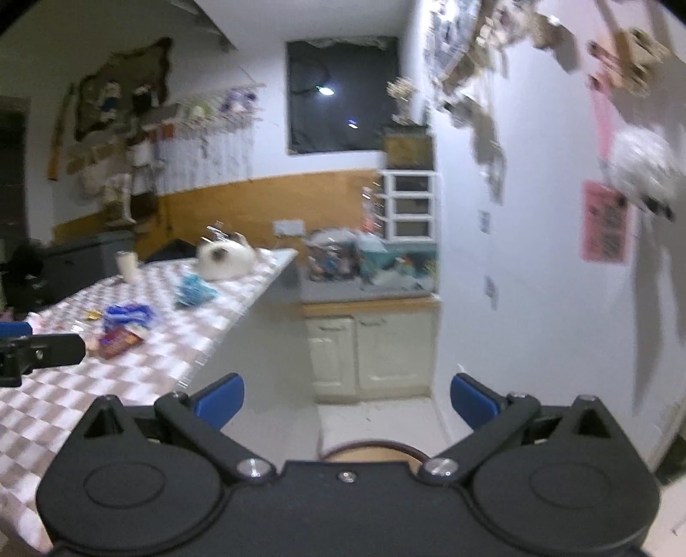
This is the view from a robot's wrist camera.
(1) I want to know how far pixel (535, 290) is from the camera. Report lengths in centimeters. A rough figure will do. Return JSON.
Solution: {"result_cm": 56}
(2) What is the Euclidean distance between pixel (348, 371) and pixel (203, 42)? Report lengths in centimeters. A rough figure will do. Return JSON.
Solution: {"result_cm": 222}
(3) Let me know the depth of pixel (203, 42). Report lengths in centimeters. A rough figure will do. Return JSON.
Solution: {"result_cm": 142}
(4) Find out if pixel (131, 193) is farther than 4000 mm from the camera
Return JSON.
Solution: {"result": false}
